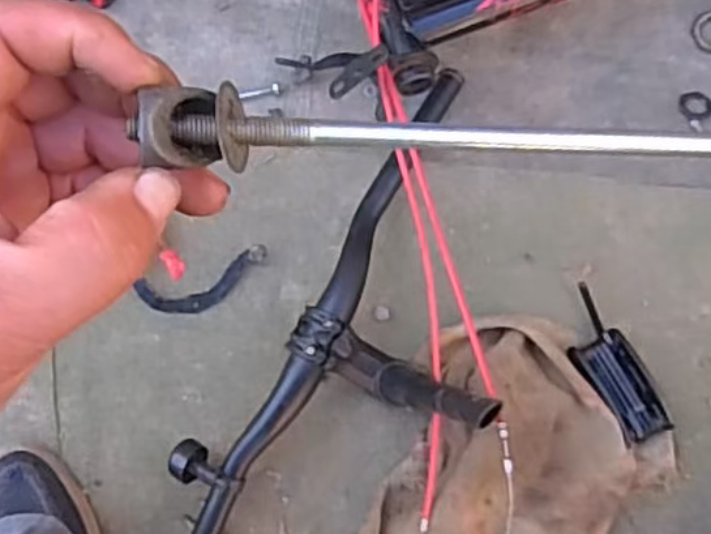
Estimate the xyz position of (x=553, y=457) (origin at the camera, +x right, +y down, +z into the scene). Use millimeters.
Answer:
(151, 147, 723)

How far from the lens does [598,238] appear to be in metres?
0.774

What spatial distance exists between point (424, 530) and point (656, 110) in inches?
16.07

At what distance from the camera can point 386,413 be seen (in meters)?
0.750

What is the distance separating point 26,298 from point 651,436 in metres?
0.628

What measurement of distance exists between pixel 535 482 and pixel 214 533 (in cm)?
25.6

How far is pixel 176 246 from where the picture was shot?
0.745 metres

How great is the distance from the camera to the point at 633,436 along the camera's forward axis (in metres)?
0.718

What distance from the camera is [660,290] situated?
0.772 metres

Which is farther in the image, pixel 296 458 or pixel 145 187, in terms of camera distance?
pixel 296 458

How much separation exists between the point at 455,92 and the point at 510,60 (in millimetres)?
59

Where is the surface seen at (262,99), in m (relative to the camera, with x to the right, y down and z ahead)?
(-0.084, -0.151, 0.761)

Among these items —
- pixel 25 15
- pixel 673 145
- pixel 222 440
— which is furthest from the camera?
pixel 222 440

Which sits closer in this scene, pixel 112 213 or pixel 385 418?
pixel 112 213

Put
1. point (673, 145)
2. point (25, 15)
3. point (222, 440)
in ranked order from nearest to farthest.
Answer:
point (25, 15) < point (673, 145) < point (222, 440)

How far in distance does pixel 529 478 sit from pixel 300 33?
424 mm

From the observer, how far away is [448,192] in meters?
0.768

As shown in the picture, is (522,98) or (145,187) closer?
(145,187)

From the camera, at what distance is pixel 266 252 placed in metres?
0.752

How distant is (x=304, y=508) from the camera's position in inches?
28.90

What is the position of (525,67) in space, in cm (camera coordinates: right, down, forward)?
(14.9, -18.0, 78.7)

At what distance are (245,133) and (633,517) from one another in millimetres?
609

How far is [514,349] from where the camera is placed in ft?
2.381
